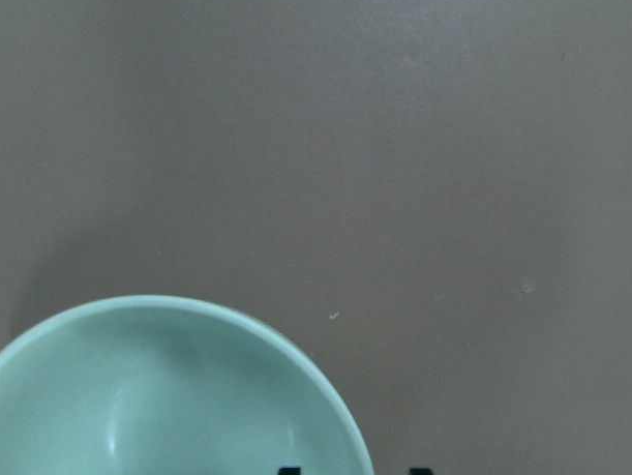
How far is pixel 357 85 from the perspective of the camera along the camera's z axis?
0.192 metres

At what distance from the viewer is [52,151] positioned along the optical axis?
0.639 feet

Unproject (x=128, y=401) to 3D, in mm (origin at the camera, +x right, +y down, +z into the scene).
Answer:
(-75, 65, 191)

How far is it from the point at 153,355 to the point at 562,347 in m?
0.164

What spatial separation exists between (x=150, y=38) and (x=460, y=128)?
0.428 ft

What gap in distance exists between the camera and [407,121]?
0.192 metres

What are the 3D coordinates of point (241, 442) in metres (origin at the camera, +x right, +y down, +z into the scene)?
(-0.030, 0.082, 0.193)

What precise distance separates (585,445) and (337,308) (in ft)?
0.380

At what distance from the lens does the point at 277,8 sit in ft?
0.627

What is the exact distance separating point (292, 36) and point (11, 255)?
0.478 feet

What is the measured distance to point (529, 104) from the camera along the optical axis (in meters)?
0.191

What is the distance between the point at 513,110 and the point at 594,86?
0.033 m

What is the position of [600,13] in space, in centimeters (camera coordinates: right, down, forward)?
(11.3, -8.9, 18.9)

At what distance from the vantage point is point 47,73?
194 millimetres

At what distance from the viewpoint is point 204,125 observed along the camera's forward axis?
0.193 meters

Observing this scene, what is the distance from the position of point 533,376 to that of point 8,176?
23.0 cm

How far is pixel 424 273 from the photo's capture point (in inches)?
7.64

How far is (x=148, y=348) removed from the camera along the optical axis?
0.617 ft
